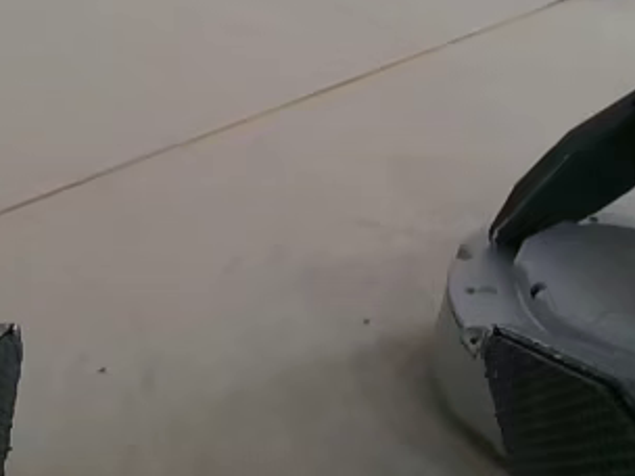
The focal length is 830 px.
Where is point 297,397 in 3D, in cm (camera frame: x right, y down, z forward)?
(-0.6, 4.5, 23.1)

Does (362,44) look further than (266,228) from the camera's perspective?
Yes

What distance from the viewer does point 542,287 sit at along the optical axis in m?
0.233

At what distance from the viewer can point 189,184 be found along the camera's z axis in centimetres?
33.0

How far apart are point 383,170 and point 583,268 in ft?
0.442

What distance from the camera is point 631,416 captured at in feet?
0.251

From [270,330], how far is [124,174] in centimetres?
11.6

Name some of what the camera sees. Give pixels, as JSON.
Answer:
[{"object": "housing", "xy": [477, 372]}]

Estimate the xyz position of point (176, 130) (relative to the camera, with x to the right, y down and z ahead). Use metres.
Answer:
(-0.065, -0.049, 0.373)

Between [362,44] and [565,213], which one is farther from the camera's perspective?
[362,44]

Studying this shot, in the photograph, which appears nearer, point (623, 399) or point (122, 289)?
point (623, 399)

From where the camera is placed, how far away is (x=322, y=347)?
251 mm

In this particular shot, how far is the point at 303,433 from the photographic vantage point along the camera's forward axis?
0.219 m

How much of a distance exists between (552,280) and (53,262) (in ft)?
0.522

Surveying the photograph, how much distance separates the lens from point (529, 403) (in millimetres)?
96

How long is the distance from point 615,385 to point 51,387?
17.6 cm

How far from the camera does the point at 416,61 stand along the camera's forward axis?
0.482m

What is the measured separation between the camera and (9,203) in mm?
304
